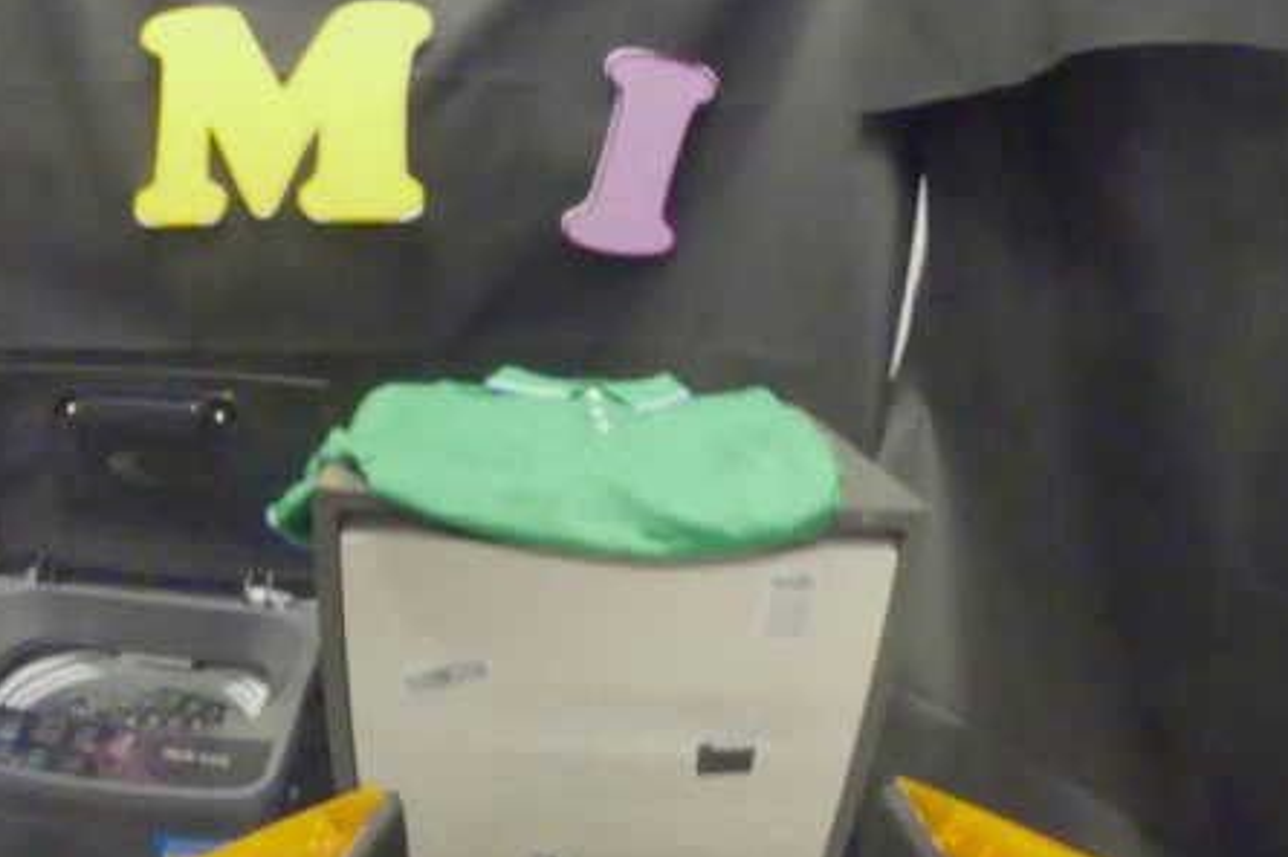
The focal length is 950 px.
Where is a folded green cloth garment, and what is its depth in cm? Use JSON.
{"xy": [574, 461], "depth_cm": 60.2}
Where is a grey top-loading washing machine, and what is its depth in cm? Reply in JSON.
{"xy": [88, 771], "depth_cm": 57.5}
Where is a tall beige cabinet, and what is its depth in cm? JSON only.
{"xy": [603, 806], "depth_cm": 63.9}
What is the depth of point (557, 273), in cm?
118.0
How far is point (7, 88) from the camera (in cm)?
88.5
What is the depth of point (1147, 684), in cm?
76.2
